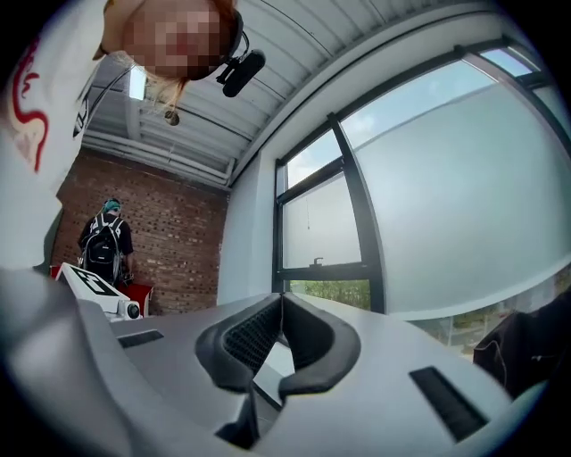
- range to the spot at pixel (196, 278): 1.73m
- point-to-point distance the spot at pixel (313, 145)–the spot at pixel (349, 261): 1.33m
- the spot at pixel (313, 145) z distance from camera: 1.42m
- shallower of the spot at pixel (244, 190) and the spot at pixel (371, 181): The spot at pixel (371, 181)
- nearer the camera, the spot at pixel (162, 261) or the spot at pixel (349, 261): The spot at pixel (349, 261)
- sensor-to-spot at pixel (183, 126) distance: 1.38m
